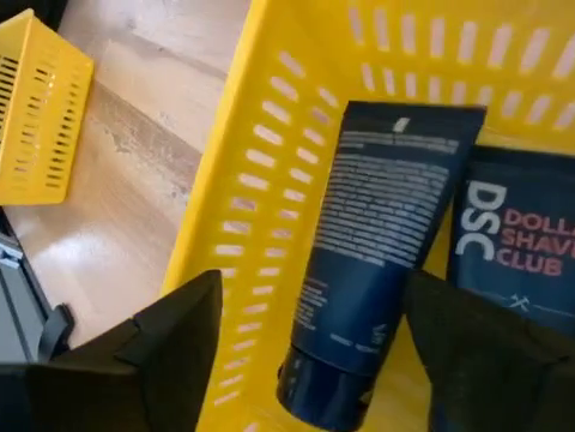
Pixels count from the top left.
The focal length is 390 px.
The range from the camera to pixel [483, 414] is 7.3 cm.
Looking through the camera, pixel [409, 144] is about 11.6 cm away.
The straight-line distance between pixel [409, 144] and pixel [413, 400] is 8.8 cm.
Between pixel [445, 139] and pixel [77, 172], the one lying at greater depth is pixel [77, 172].
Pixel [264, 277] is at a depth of 14.9 cm.
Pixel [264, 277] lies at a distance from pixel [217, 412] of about 5.4 cm.
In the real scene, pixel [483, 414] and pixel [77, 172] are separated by 33.0 cm, point to point.
